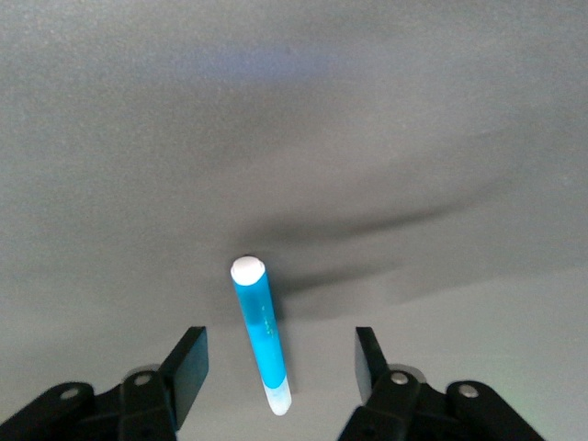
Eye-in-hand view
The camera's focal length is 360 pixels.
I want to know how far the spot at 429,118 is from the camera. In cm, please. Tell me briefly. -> Looking through the camera, the spot at 429,118 is about 12.5cm away.
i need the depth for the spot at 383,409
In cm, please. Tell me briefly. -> The camera is separated from the spot at 383,409 by 9.2cm.
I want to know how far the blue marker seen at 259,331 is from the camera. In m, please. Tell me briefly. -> The estimated depth of the blue marker seen at 259,331 from the camera is 0.177m.
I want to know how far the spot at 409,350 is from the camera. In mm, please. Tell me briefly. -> Along the camera's viewing axis, the spot at 409,350 is 211mm out.
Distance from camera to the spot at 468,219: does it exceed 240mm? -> No.
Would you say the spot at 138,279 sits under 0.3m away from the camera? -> Yes.
